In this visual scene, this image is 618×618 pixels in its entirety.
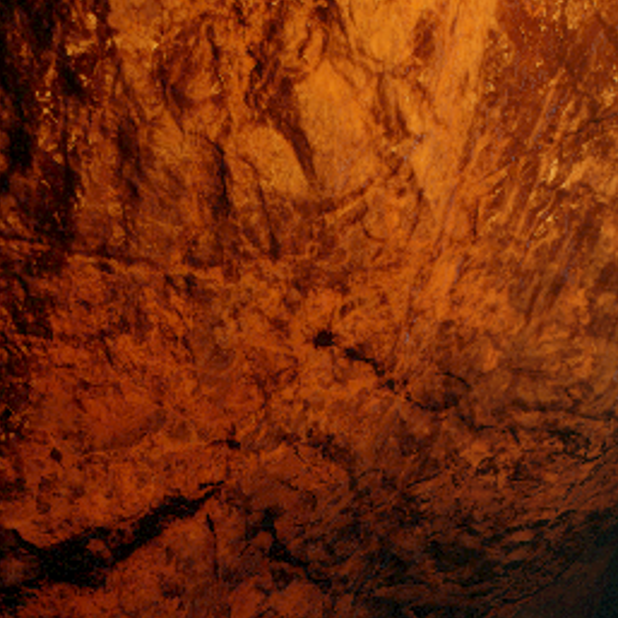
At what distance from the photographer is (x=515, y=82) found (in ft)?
10.3

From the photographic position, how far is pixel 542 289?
12.0 feet

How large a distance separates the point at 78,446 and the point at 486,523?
8.50 feet

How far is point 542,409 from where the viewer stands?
385cm

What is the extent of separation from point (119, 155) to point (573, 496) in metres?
3.24

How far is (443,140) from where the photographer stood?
114 inches

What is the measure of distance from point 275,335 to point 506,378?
1.54 meters

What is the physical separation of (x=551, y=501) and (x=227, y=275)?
258 centimetres

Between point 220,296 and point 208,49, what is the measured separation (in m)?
0.67

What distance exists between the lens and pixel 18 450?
6.36 feet

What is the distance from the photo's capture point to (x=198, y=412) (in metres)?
2.45

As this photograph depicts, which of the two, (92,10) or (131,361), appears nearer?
(92,10)

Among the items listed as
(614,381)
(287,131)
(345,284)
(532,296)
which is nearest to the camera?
(287,131)

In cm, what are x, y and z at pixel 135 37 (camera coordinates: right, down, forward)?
(-44, -66, 208)

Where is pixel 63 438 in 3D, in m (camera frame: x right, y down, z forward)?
(-0.67, 0.36, 2.03)

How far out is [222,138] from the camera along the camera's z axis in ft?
7.39

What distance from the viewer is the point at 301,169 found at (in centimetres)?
242

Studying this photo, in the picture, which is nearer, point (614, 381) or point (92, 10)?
point (92, 10)

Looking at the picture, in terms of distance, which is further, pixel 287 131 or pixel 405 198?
pixel 405 198

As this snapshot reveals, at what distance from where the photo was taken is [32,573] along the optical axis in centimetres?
199

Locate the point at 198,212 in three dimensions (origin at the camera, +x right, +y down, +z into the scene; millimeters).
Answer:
(-317, -254, 2252)

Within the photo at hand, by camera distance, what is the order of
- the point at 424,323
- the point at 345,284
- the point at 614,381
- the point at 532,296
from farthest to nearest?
the point at 614,381
the point at 532,296
the point at 424,323
the point at 345,284

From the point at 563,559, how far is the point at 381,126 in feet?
10.3
